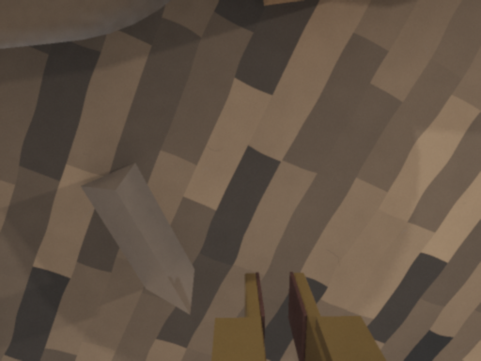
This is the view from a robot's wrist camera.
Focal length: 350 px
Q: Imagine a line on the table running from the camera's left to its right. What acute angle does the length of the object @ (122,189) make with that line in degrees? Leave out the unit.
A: 68
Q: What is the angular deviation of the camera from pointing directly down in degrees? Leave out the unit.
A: 21
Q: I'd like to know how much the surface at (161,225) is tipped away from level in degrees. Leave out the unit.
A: 90
